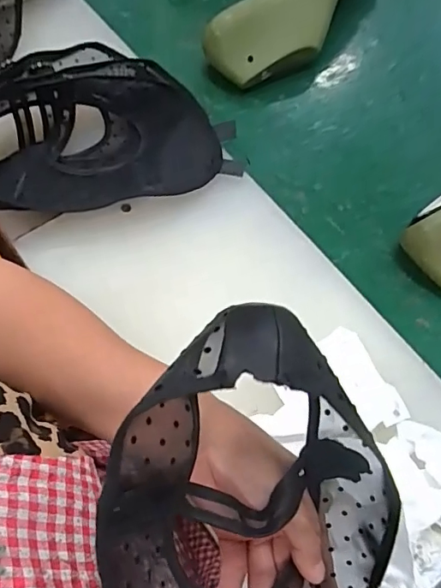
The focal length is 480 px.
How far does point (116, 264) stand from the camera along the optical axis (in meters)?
0.503

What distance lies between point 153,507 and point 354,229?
17.83 inches

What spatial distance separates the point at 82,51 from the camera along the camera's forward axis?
1.923 feet

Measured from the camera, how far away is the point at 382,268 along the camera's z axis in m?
0.568

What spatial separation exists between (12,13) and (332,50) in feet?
1.335

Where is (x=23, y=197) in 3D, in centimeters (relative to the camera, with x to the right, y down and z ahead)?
(-19.4, -8.4, 49.5)

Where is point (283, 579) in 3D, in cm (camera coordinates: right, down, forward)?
(4.0, 18.3, 27.6)

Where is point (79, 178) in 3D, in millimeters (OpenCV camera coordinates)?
(-149, -107, 532)

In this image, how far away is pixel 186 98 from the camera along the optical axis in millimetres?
604

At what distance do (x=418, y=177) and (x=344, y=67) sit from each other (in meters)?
0.198

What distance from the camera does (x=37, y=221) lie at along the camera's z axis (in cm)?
51.0

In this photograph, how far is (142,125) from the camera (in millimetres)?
593

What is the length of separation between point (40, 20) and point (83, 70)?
0.191m

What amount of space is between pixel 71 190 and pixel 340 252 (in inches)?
11.55

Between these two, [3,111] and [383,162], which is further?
[383,162]

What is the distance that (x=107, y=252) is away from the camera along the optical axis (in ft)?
1.663

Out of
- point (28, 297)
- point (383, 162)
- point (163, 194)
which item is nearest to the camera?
point (28, 297)

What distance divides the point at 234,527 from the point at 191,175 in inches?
15.14

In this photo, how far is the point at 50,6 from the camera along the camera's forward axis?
702mm

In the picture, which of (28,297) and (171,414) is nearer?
(171,414)

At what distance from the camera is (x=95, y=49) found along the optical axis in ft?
1.940

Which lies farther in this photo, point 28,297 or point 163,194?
point 163,194

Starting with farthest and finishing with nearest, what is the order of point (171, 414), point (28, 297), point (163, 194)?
1. point (163, 194)
2. point (28, 297)
3. point (171, 414)
